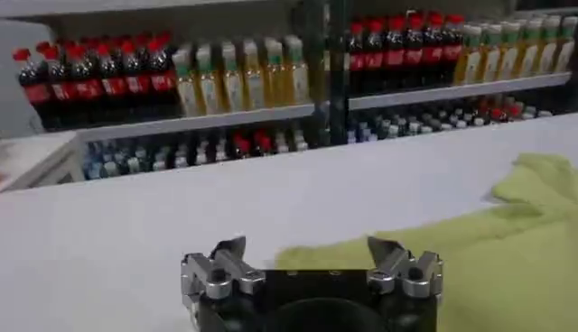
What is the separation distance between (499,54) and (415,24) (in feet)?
1.127

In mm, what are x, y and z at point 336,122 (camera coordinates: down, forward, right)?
(-151, 946, 148)

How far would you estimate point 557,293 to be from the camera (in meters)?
0.244

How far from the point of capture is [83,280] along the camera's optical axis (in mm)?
287

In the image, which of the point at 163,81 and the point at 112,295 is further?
the point at 163,81

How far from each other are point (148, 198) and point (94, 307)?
17.2 cm

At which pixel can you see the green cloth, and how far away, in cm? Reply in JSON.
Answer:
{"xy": [470, 235], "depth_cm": 31.2}

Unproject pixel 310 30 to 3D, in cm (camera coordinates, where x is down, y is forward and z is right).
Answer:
(-44.4, 94.3, 6.5)

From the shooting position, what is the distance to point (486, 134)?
0.530m

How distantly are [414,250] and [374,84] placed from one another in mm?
850

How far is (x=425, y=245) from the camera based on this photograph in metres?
0.303

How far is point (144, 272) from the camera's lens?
0.957ft

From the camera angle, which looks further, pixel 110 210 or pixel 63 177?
pixel 63 177

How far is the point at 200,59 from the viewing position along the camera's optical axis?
913mm

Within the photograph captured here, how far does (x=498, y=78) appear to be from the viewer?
109.0cm

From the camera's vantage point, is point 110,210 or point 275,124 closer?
point 110,210

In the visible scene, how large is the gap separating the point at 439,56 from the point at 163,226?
104.8 centimetres

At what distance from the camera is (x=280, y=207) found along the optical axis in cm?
37.7
